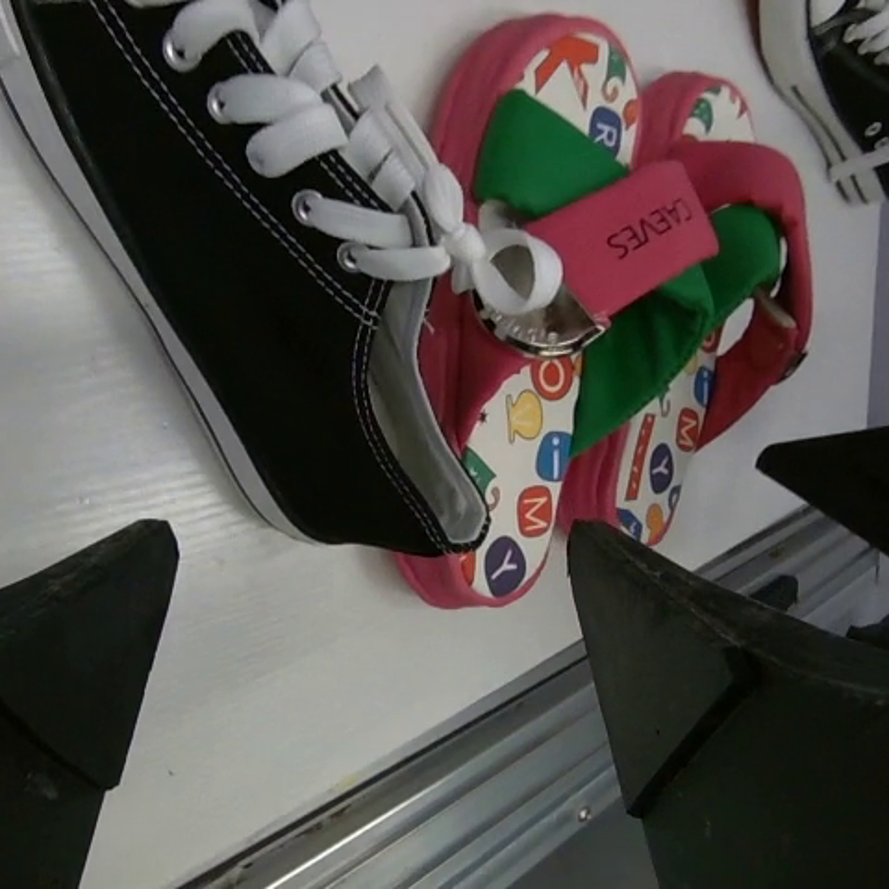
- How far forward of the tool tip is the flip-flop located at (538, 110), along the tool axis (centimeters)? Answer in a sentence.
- The approach-axis offset between the TCP and the flip-flop located at (538, 110) is 19.0cm.
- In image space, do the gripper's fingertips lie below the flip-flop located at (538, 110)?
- Yes.
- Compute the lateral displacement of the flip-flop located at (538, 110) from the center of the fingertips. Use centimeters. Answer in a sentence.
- The TCP must translate sideways to align with the flip-flop located at (538, 110), by 5.9cm to the right.
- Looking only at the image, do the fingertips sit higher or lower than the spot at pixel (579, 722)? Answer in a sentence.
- The fingertips are higher in the image.
